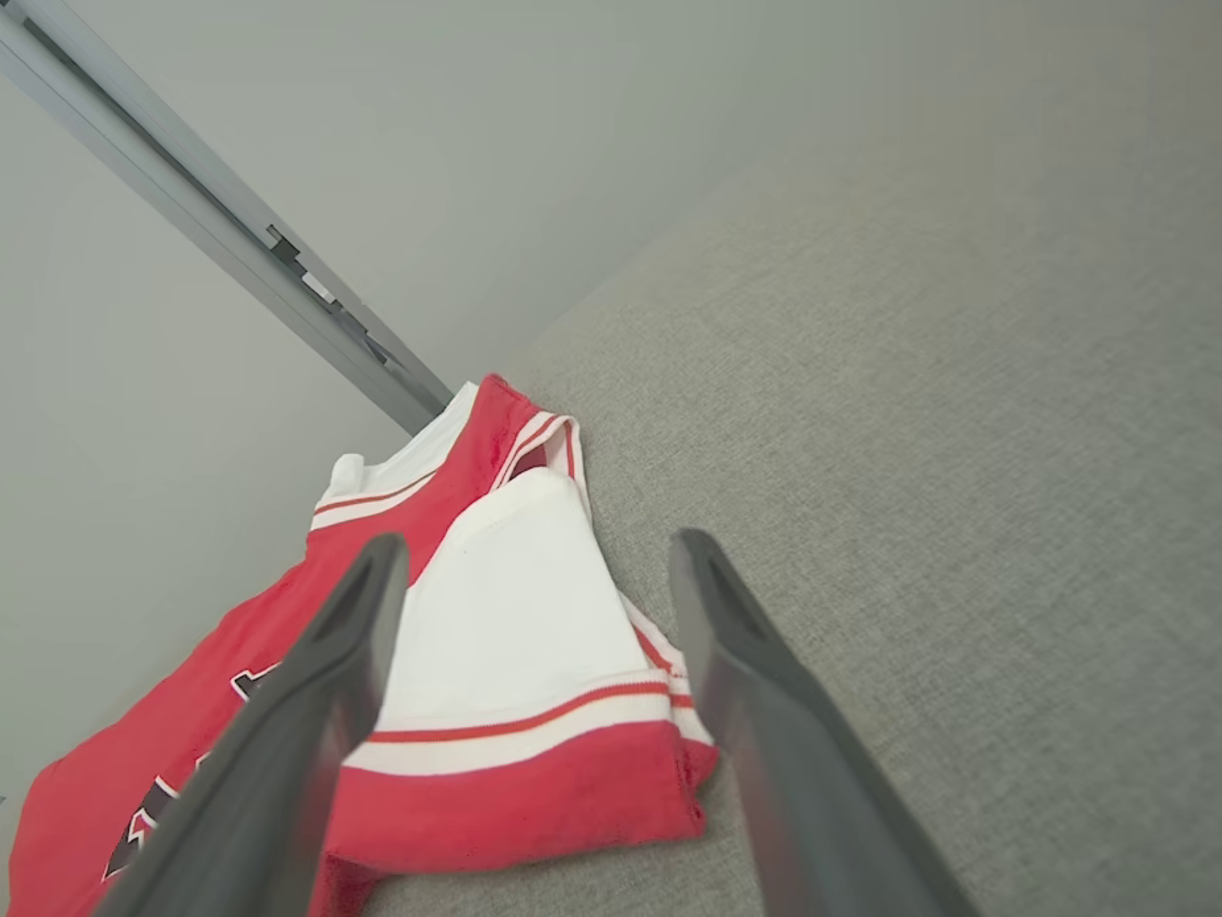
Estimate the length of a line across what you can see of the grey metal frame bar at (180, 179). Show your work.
Physical size ≈ 6.8 cm
Edges: (155, 207), (209, 149)
Size in the image = √((209 − 155)² + (207 − 149)²) = 79 px
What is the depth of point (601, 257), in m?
0.674
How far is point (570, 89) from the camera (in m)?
0.585
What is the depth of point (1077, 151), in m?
0.230
